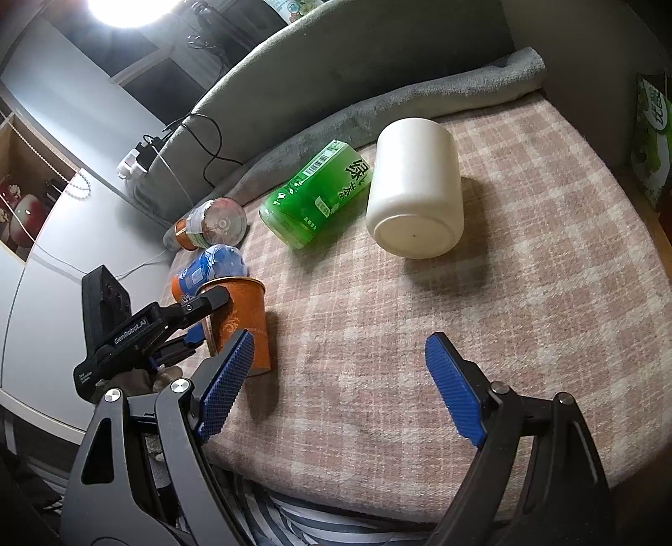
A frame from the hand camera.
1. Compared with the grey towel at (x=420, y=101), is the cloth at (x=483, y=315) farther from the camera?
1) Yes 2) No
2) No
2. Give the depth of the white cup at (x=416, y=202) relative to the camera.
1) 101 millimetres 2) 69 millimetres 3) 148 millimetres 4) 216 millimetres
3) 148 millimetres
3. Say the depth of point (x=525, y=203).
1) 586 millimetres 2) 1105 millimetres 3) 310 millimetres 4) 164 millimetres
4) 164 millimetres
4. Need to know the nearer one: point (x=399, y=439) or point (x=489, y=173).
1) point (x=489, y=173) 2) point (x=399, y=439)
2) point (x=399, y=439)
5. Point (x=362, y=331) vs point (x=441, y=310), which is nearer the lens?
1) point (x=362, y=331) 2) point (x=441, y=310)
2) point (x=441, y=310)
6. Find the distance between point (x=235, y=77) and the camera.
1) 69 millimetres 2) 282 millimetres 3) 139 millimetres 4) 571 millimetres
2) 282 millimetres
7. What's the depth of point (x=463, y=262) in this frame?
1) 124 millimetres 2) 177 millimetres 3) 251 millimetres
2) 177 millimetres
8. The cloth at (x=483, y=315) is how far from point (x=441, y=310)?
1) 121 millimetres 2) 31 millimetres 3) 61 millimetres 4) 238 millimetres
2) 31 millimetres
